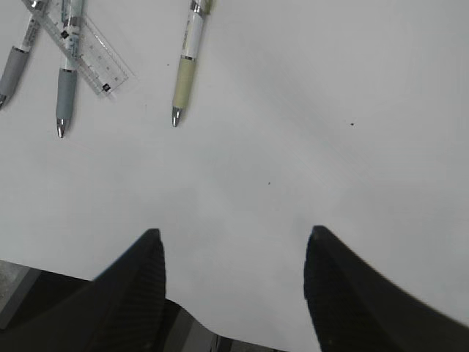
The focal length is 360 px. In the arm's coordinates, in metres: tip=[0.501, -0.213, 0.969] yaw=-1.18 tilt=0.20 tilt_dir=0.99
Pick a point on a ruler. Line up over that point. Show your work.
Ruler: pixel (98, 62)
Where the gripper would land: (252, 137)
Gap right in the picture: about -0.126 m
Gap up in the picture: about 0.057 m
Picture right, in the arm's axes = (cos(yaw), sin(yaw)) = (cos(-1.18), sin(-1.18)) = (0.381, -0.925)
Picture up, in the arm's axes = (-sin(yaw), cos(yaw)) = (0.925, 0.381)
Move = gap right * picture right + gap up * picture up = -0.126 * (0.381, -0.925) + 0.057 * (0.925, 0.381) = (0.005, 0.138) m
Target = tip + move = (0.501, -0.213) + (0.005, 0.138) = (0.506, -0.075) m
Distance to move = sqrt(0.005^2 + 0.138^2) = 0.138 m
Lined up to begin with (within 0.02 m)? 0.138 >= 0.02, so no
